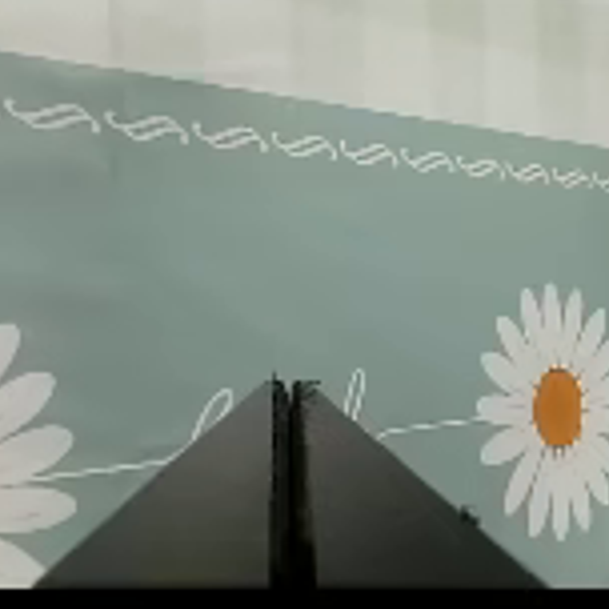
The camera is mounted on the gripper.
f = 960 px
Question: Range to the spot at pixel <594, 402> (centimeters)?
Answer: 48.8 centimeters.

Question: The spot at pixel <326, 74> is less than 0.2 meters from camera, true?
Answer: No.

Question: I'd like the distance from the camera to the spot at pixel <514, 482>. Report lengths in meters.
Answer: 0.446 meters.

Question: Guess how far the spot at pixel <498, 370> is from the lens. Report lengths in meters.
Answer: 0.442 meters.

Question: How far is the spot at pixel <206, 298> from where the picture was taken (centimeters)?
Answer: 34.3 centimeters.

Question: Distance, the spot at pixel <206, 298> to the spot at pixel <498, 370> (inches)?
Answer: 6.4 inches.

